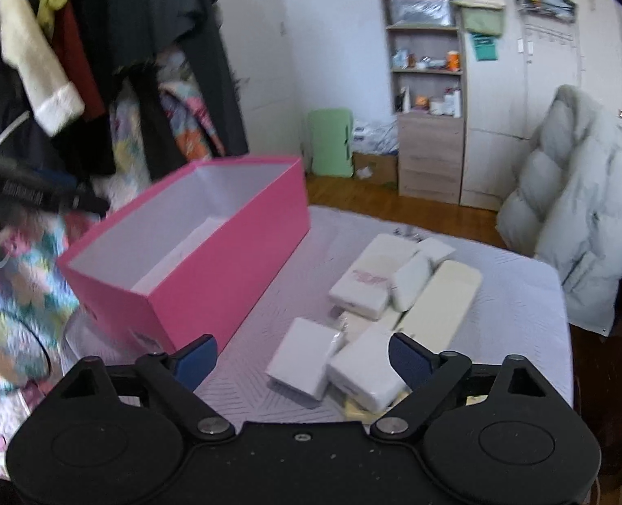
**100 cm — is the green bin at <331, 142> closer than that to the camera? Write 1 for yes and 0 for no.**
0

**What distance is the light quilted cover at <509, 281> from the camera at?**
31.3 cm

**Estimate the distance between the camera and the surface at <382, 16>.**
161.5 cm

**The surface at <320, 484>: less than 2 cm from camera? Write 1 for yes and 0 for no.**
0

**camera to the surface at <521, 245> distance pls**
81.2 cm

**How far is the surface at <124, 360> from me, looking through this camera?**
27.7 cm

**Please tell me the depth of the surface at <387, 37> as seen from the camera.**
154.3 cm

